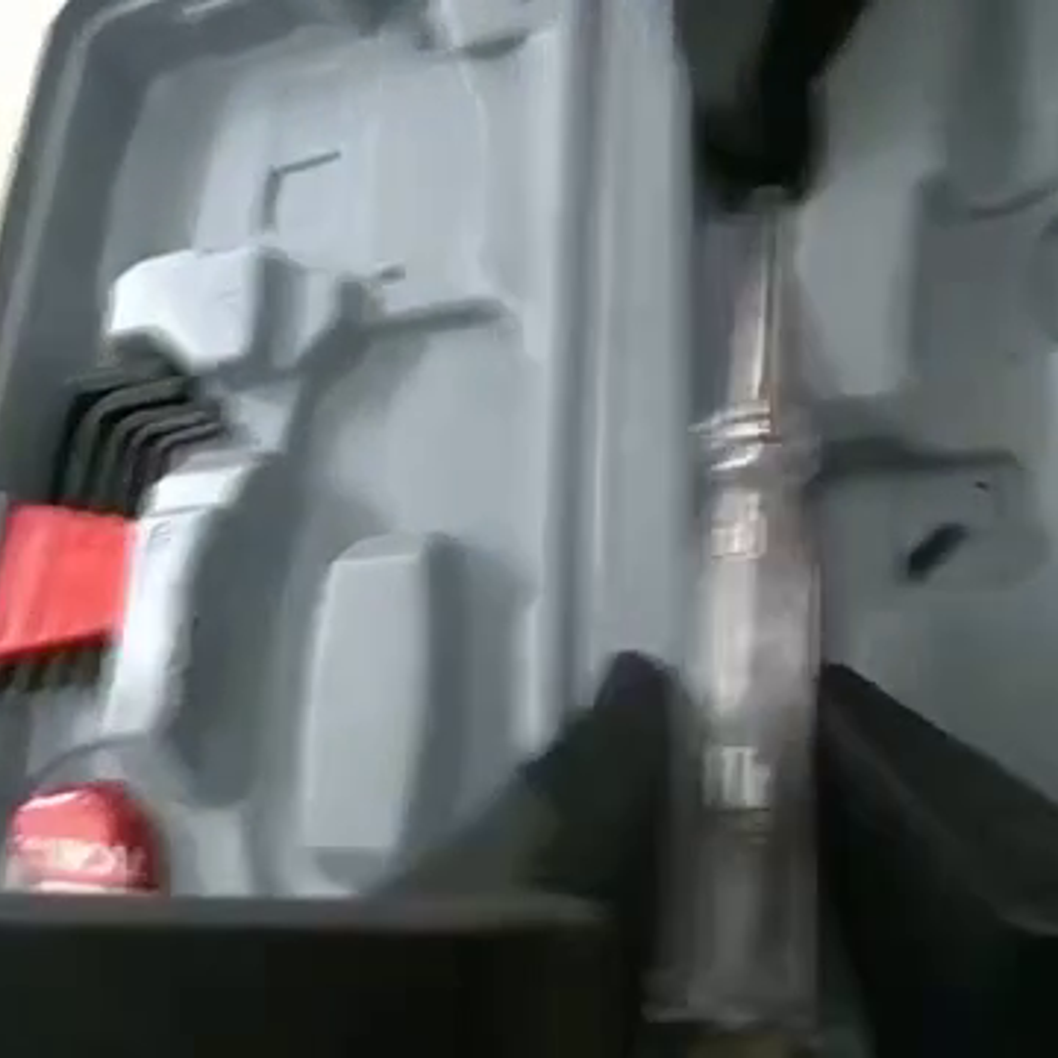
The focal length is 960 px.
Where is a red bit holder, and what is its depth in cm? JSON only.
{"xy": [57, 589], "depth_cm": 16.2}
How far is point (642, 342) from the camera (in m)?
0.128
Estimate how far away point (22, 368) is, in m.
0.178
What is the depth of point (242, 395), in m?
0.167
